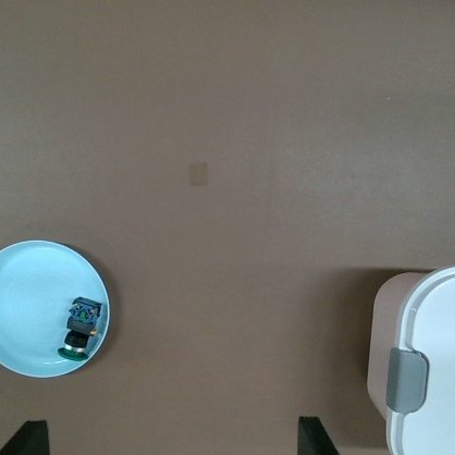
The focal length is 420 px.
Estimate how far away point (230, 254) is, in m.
0.57
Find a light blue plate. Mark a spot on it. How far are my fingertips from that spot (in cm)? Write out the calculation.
Where the fingertips would meet: pixel (176, 425), depth ≈ 16.4 cm
Light blue plate: pixel (26, 287), depth ≈ 57.0 cm
Forward = object depth − fingertip depth = 57.0 − 16.4 = 40.6 cm
Right of the fingertips ≈ -22.8 cm
Down from the fingertips ≈ -3.2 cm
Total distance = √(forward² + right² + down²) = √(40.6² + (-22.8)² + (-3.2)²) = 46.7 cm
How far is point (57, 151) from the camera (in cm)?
55.4
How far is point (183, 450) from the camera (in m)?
0.60
